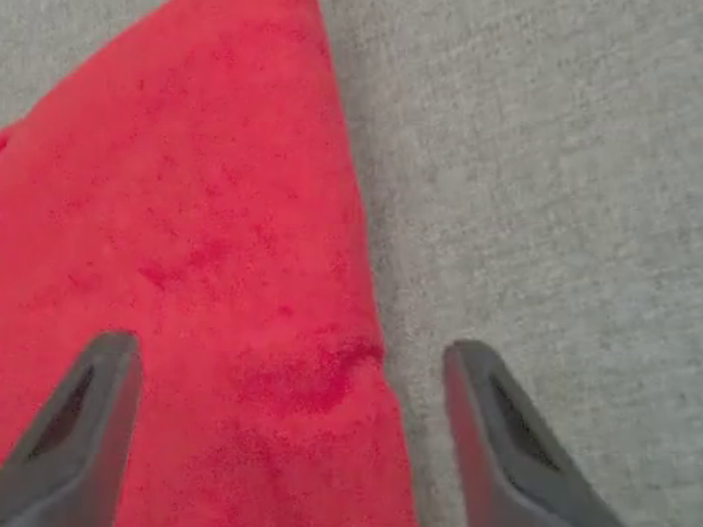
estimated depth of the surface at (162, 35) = 17 cm
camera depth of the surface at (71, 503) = 8 cm
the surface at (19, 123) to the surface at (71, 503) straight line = 15 cm
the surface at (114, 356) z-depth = 10 cm
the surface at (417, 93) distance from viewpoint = 15 cm
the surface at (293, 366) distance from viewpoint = 14 cm
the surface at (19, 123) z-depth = 20 cm
